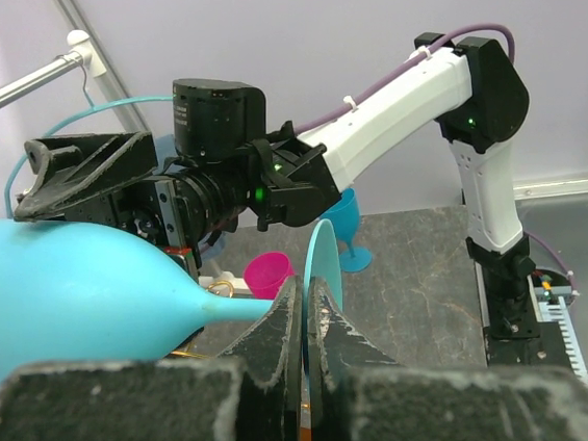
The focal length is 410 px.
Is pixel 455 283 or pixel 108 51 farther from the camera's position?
pixel 108 51

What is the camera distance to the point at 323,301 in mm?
113

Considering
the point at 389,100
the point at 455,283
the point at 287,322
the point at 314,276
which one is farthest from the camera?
the point at 455,283

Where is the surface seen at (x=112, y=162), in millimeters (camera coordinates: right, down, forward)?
(-90, -29, 206)

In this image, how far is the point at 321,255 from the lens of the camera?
0.540 feet

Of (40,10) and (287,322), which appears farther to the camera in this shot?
(40,10)

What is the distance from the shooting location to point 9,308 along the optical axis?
159 mm

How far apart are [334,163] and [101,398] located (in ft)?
1.13

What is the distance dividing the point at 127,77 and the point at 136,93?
0.04m

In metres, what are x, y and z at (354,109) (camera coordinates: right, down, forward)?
(0.058, -0.106, 0.388)

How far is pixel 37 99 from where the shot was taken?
0.74 m

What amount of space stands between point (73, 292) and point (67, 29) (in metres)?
0.86

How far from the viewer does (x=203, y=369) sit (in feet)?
0.11

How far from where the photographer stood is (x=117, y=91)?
932 mm

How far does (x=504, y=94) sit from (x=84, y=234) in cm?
40.9

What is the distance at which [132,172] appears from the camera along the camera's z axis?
218 millimetres

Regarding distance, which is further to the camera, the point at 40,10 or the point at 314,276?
the point at 40,10

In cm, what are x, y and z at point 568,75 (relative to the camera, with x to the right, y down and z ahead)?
(50.8, -26.9, 72.8)

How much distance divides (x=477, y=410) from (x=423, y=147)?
0.91 meters

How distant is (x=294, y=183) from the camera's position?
0.35 m

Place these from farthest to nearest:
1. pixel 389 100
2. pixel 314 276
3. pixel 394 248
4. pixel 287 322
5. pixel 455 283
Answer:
pixel 394 248
pixel 455 283
pixel 389 100
pixel 314 276
pixel 287 322

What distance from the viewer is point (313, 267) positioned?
157 mm

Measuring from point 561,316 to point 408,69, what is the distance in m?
0.48
